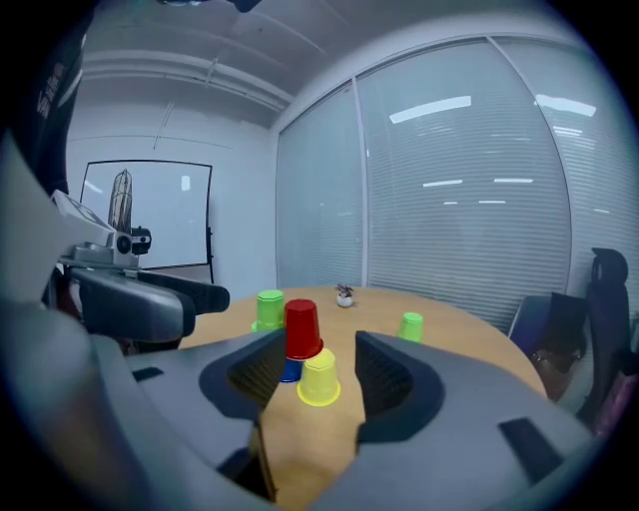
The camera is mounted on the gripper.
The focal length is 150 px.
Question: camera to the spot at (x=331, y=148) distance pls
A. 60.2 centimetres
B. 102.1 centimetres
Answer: B

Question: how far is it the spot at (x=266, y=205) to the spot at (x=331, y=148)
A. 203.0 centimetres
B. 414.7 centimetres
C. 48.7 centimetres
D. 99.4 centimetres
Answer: D

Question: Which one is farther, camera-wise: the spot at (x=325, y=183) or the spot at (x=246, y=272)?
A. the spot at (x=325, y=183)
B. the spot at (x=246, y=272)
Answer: B

